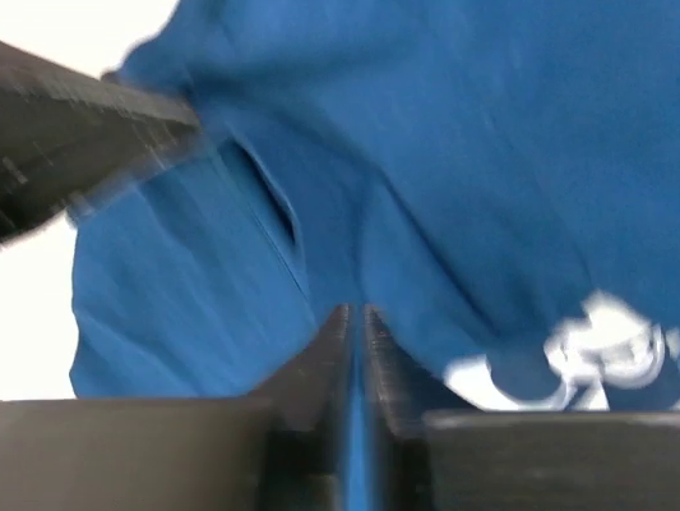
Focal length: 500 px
closer one (the surface at (428, 167), the surface at (536, 49)): the surface at (536, 49)
the surface at (385, 229) to the surface at (428, 167) dist: 29 mm
the surface at (77, 288) distance from lens: 305 mm
the surface at (650, 125) camera distance: 145 mm
